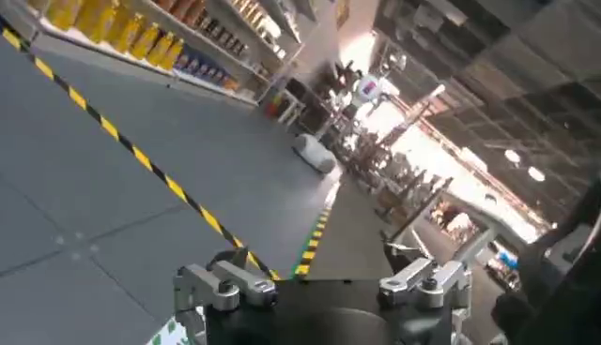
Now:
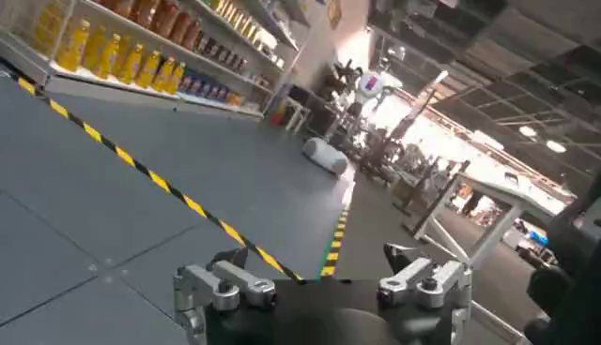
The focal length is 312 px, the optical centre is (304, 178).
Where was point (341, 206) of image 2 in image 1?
[323, 206]
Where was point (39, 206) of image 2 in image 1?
[10, 169]
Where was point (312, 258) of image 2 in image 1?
[288, 255]
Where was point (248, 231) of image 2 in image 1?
[227, 220]
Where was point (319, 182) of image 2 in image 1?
[305, 179]
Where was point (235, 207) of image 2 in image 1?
[217, 194]
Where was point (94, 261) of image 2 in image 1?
[63, 234]
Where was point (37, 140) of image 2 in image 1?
[15, 98]
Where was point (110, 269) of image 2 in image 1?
[79, 244]
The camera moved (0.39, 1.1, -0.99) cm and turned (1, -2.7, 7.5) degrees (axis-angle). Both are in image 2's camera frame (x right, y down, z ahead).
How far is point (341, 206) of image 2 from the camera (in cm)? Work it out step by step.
Same point in image 1: (323, 206)
Lens distortion: small
With the camera's turn undone = (323, 206) rotated by (-1, 2.7, -7.5) degrees = (342, 208)
Disparity in y = 208 - 206 = 2 px, too small to triangulate
Estimated depth ~ 278.0 cm
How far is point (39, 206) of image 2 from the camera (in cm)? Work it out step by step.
Same point in image 1: (10, 169)
Lens distortion: small
With the camera's turn undone = (10, 169) rotated by (-1, 2.7, -7.5) degrees = (38, 211)
Disparity in y = 211 - 206 = 5 px, too small to triangulate
Estimated depth ~ 80.0 cm
